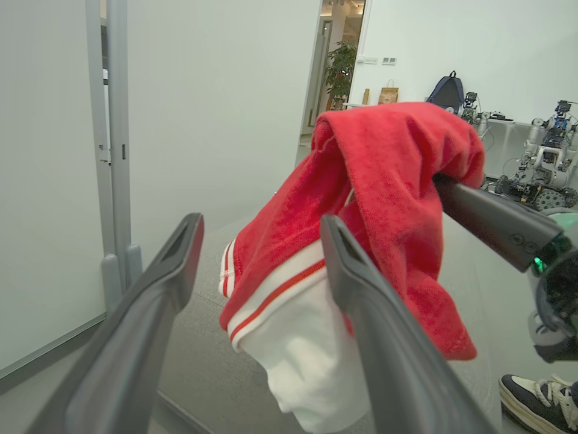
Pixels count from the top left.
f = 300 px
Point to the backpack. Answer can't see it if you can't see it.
(447,92)
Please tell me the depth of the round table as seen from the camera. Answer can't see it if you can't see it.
can't see it
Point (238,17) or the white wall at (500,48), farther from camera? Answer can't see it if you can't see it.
The white wall at (500,48)
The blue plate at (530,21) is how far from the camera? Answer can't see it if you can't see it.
can't see it
